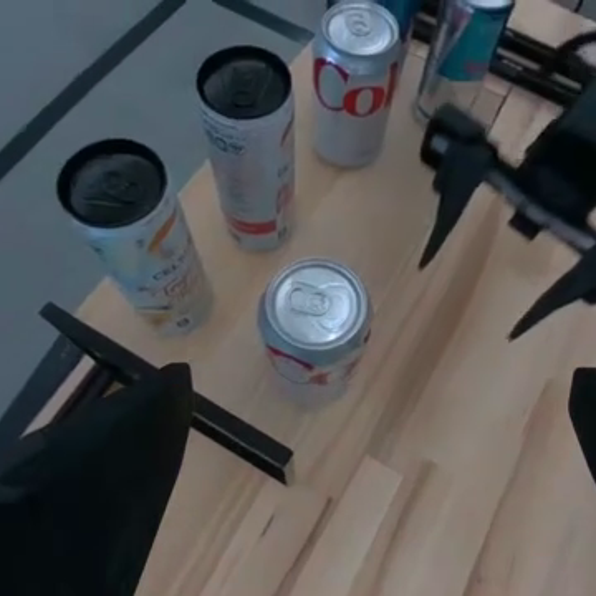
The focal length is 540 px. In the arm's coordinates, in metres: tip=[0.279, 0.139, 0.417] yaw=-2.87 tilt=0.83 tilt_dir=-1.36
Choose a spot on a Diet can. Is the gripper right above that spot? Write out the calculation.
Diet can: at (313, 317)
Spot straight below the gripper: (331, 539)
Gap right in the image ≈ -0.020 m
Gap up in the image ≈ 0.093 m
Image right, in the arm's axes = (cos(yaw), sin(yaw)) = (cos(-2.87), sin(-2.87)) = (-0.963, -0.268)
Image up, in the arm's axes = (-sin(yaw), cos(yaw)) = (0.268, -0.963)
Move = gap right · image right + gap up · image up = -0.020 · (-0.963, -0.268) + 0.093 · (0.268, -0.963) = (0.044, -0.084) m
New position = tip + move = (0.279, 0.139) + (0.044, -0.084) = (0.323, 0.055) m
Length of the move = √(0.044² + (-0.084)²) = 0.095 m
Lined up (within 0.02 m)? 0.095 ≥ 0.02, so no
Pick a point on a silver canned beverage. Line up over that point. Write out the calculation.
Silver canned beverage: at (449, 80)
Spot straight below the gripper: (331, 539)
Gap right in the image ≈ 0.088 m
Gap up in the image ≈ 0.343 m
Image right, in the arm's axes = (cos(yaw), sin(yaw)) = (cos(-2.87), sin(-2.87)) = (-0.963, -0.268)
Image up, in the arm's axes = (-sin(yaw), cos(yaw)) = (0.268, -0.963)
Move = gap right · image right + gap up · image up = 0.088 · (-0.963, -0.268) + 0.343 · (0.268, -0.963) = (0.007, -0.354) m
New position = tip + move = (0.279, 0.139) + (0.007, -0.354) = (0.286, -0.215) m
Length of the move = √(0.007² + (-0.354)²) = 0.354 m
Lined up already (within 0.02 m)? 0.354 ≥ 0.02, so no
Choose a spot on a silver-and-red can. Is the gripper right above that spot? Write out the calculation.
Silver-and-red can: at (356, 42)
Spot straight below the gripper: (331, 539)
Gap right in the image ≈ 0.004 m
Gap up in the image ≈ 0.298 m
Image right, in the arm's axes = (cos(yaw), sin(yaw)) = (cos(-2.87), sin(-2.87)) = (-0.963, -0.268)
Image up, in the arm's axes = (-sin(yaw), cos(yaw)) = (0.268, -0.963)
Move = gap right · image right + gap up · image up = 0.004 · (-0.963, -0.268) + 0.298 · (0.268, -0.963) = (0.076, -0.288) m
New position = tip + move = (0.279, 0.139) + (0.076, -0.288) = (0.355, -0.149) m
Length of the move = √(0.076² + (-0.288)²) = 0.298 m
Lined up (within 0.02 m)? 0.298 ≥ 0.02, so no
